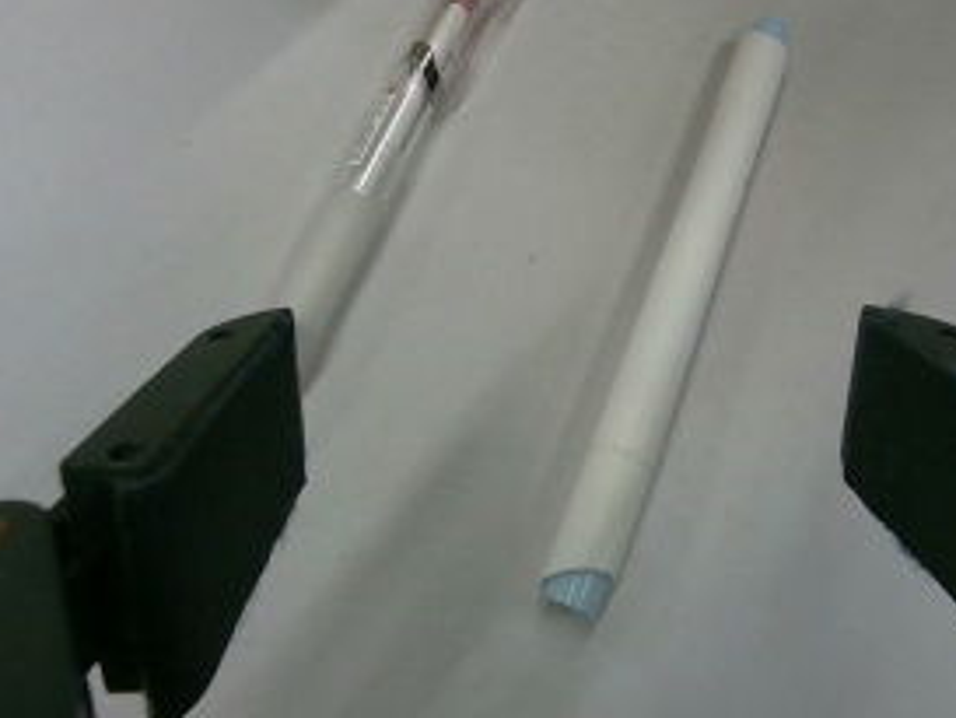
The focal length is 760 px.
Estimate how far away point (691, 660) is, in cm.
13.9
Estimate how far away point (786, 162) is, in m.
0.187
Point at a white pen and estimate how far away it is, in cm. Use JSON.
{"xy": [428, 82], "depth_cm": 17.8}
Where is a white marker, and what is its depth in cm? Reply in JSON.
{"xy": [604, 509], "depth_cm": 13.9}
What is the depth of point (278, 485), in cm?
9.1
